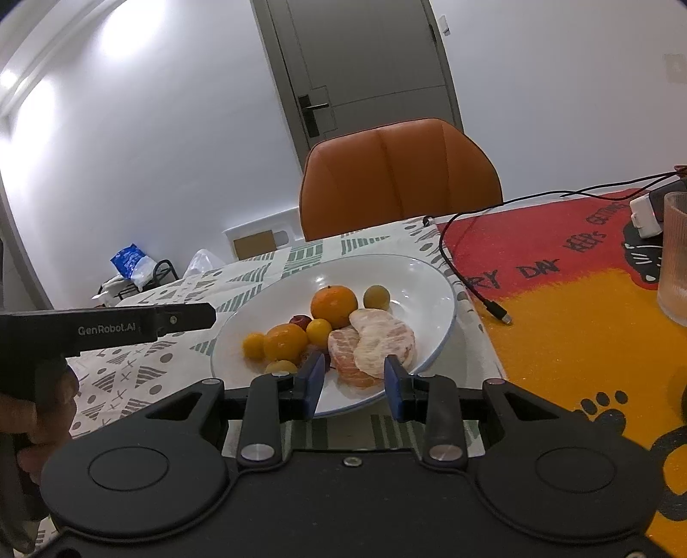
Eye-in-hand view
Estimate the distance from the camera to point (197, 204). Measure in cm. Use a full sentence.
The distance between the lens and point (197, 204) is 169.1 cm.
Estimate the distance from the camera to point (335, 218). Measure in cm. Use a full sentence.
The distance between the lens and point (335, 218) is 70.8 cm.
Estimate the distance from the camera to point (267, 398). Measure in cm. Use a full sentence.
The distance between the lens and point (267, 398) is 8.0 cm.
Estimate the distance from the camera to point (159, 314). Measure in cm. Use a full sentence.
The distance between the lens and point (159, 314) is 15.2 cm.
Estimate the distance from the camera to point (262, 258). Measure in cm. Use a full sentence.
The distance between the lens and point (262, 258) is 53.7 cm.
Estimate the distance from the camera to point (588, 258). Measure in cm. Use a full sentence.
The distance between the lens and point (588, 258) is 29.6 cm.
Find the distance between point (89, 247) and the camera. Measure in cm. Use a full sentence.
The depth of point (89, 247) is 177.4 cm.
